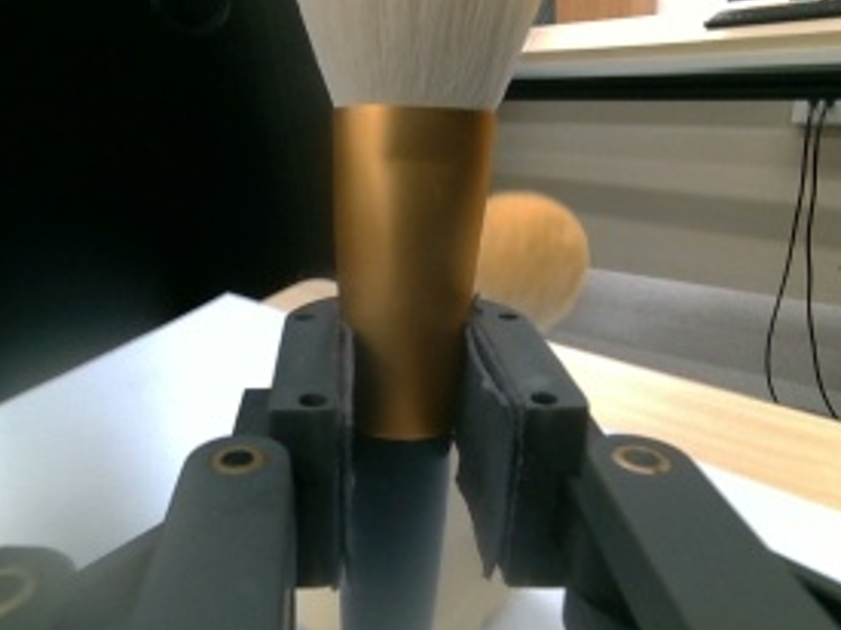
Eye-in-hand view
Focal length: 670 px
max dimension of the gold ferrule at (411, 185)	4.2 cm
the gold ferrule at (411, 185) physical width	1.6 cm
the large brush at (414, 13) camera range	7.2 cm
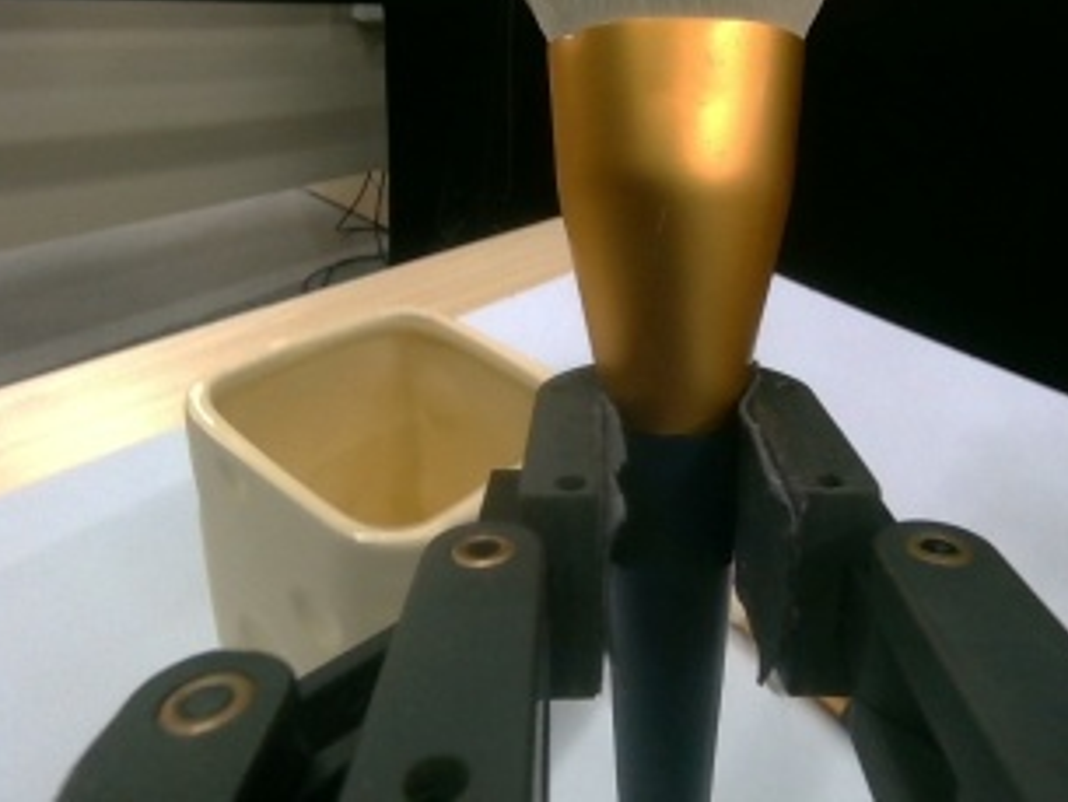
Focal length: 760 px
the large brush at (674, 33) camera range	7.3 cm
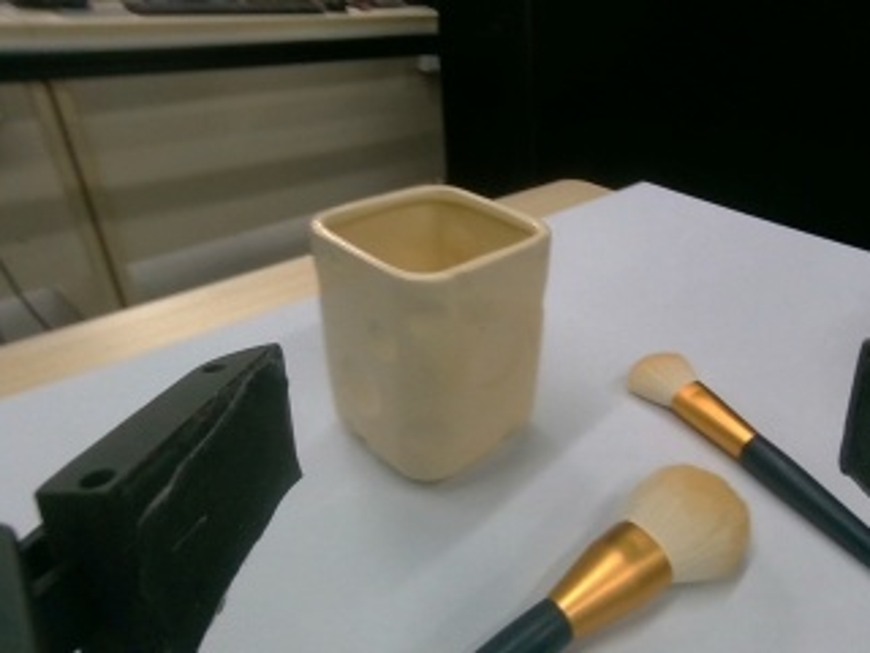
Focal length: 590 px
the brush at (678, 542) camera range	22.1 cm
